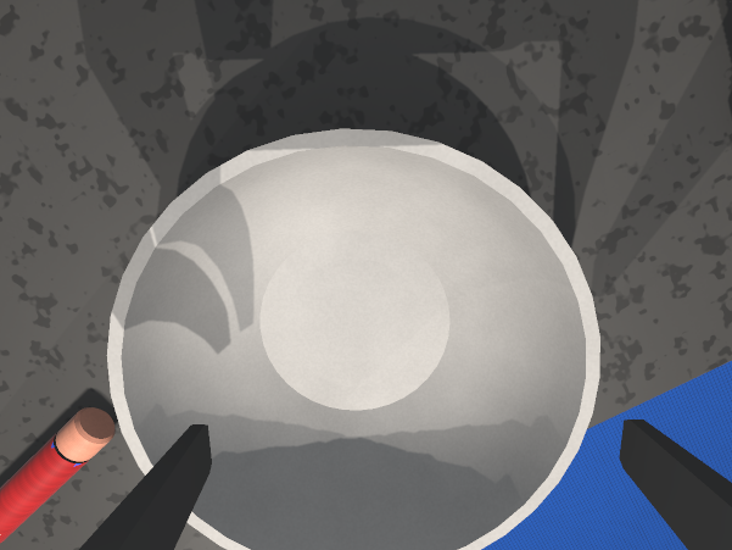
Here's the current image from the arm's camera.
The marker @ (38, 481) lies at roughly 5.3 inches from the camera.
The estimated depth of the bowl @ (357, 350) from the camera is 5.3 inches.
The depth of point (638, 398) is 5.7 inches.
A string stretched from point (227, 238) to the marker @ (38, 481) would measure 3.9 inches.
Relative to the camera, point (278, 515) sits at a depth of 4.6 inches.
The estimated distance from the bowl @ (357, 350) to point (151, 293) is 2.4 inches.
